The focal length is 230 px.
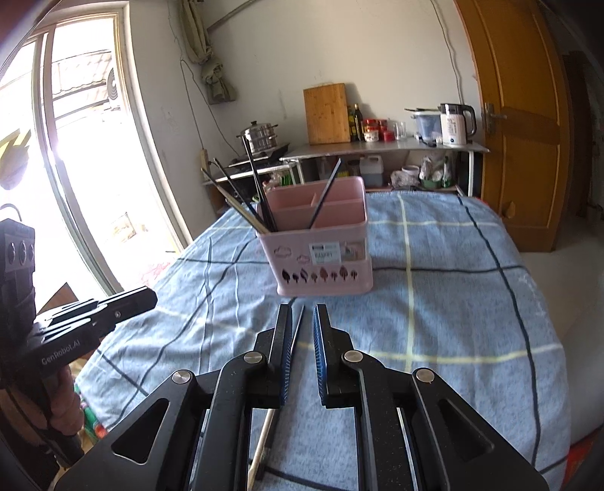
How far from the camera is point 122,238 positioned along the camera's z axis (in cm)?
320.3

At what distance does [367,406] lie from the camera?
0.176 feet

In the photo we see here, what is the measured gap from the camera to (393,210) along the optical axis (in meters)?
0.50

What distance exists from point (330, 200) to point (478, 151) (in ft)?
3.57

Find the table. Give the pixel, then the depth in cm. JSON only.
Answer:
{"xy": [453, 302], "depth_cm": 25.5}

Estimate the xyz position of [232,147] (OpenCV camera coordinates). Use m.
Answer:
(-0.571, -0.897, 1.755)

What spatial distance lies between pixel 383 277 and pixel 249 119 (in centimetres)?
180.4

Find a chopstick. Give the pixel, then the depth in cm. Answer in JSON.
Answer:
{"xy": [267, 424], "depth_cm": 19.0}

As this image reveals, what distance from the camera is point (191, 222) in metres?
1.52

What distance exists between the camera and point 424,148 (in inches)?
38.71

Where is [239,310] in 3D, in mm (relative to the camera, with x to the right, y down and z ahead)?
(-95, 87, 344)

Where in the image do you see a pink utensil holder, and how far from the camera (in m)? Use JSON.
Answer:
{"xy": [321, 253], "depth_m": 0.301}

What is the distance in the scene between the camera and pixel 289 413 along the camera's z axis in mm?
199

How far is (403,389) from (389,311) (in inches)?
9.19

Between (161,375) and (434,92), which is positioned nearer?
(161,375)

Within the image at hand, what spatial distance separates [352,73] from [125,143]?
65.55 inches

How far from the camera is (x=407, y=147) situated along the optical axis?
3.425ft

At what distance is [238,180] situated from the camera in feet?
5.29

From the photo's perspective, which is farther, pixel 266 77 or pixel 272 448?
pixel 266 77

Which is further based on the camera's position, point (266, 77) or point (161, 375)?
point (266, 77)
